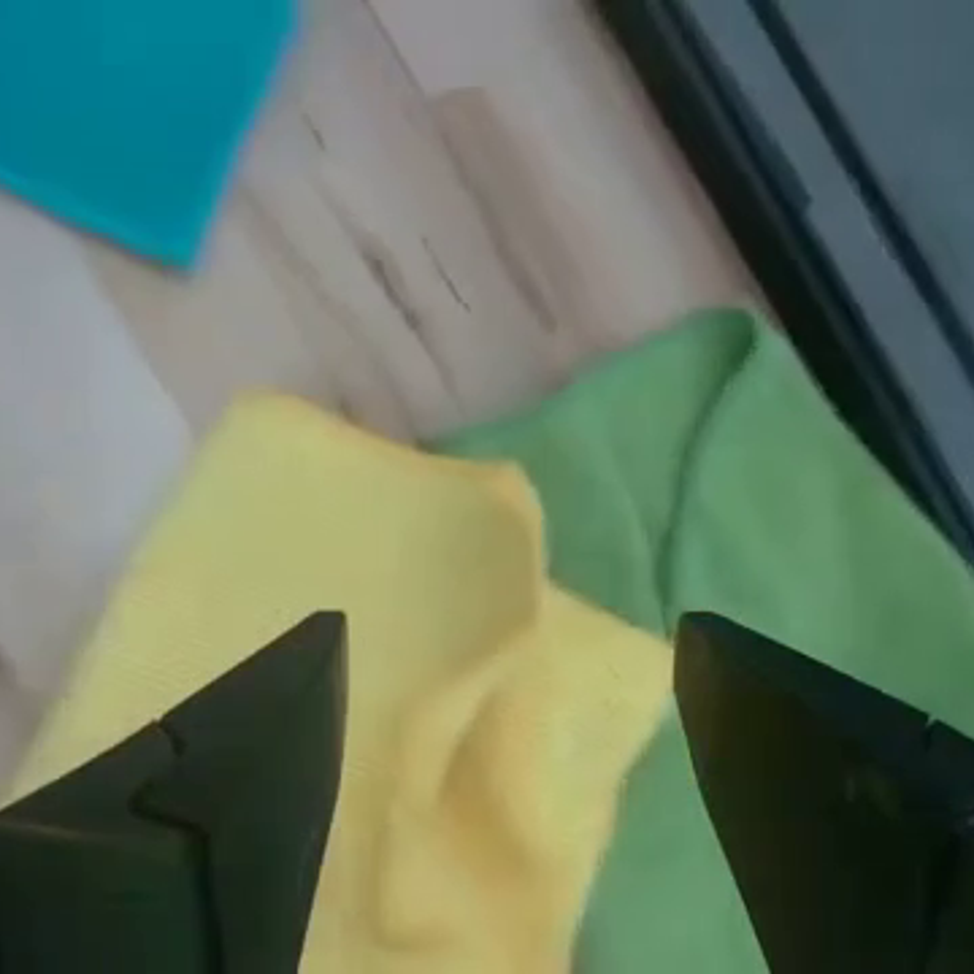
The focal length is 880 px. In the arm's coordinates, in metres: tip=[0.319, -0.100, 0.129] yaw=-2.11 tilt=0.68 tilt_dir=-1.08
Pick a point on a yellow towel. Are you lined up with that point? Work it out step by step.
Yellow towel: at (509, 685)
Spot straight below the gripper: (267, 660)
Error right in the image: about 0.054 m
Error up in the image: about -0.006 m
Image right, in the arm's axes = (cos(yaw), sin(yaw)) = (cos(-2.11), sin(-2.11)) = (-0.513, -0.858)
Image up, in the arm's axes = (-sin(yaw), cos(yaw)) = (0.858, -0.513)
Move = error right * image right + error up * image up = 0.054 * (-0.513, -0.858) + (-0.006) * (0.858, -0.513) = (-0.033, -0.043) m
Goal = tip + move = (0.319, -0.100) + (-0.033, -0.043) = (0.286, -0.143) m
Distance to move = sqrt((-0.033)^2 + (-0.043)^2) = 0.054 m
Lined up (within 0.02 m)? 0.054 >= 0.02, so no
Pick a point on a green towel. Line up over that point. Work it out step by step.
Green towel: at (726, 504)
Spot straight below the gripper: (267, 660)
Error right in the image: about 0.158 m
Error up in the image: about 0.056 m
Image right, in the arm's axes = (cos(yaw), sin(yaw)) = (cos(-2.11), sin(-2.11)) = (-0.513, -0.858)
Image up, in the arm's axes = (-sin(yaw), cos(yaw)) = (0.858, -0.513)
Move = error right * image right + error up * image up = 0.158 * (-0.513, -0.858) + 0.056 * (0.858, -0.513) = (-0.033, -0.164) m
Goal = tip + move = (0.319, -0.100) + (-0.033, -0.164) = (0.286, -0.264) m
Distance to move = sqrt((-0.033)^2 + (-0.164)^2) = 0.167 m
Lined up to begin with (within 0.02 m)? 0.167 >= 0.02, so no
